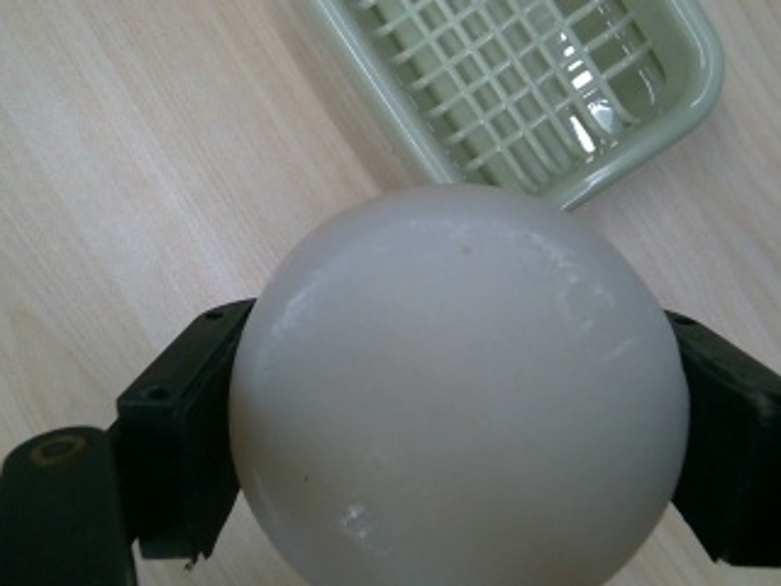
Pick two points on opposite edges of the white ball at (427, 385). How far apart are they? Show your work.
Physical size ≈ 6.4 cm
Opposite edges: (233, 385), (684, 385)
Apparent size = 684 − 233 = 451 px
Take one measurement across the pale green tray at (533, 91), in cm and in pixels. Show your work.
Physical size ≈ 8.9 cm
Opposite edges: (374, 103), (713, 103)
Apparent size = 713 − 374 = 339 px
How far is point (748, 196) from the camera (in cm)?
17.0
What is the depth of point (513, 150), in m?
0.160
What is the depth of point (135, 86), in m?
0.178
